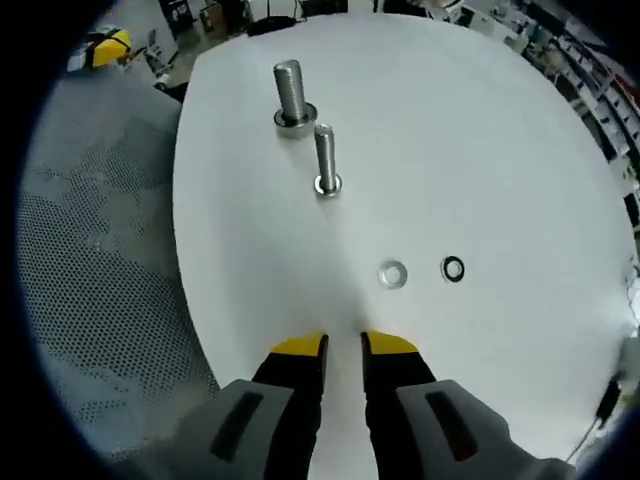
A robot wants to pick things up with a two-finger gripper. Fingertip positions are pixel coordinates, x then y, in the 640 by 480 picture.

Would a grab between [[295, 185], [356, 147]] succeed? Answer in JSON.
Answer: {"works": true}

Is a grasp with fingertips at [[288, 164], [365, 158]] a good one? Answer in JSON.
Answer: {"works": true}

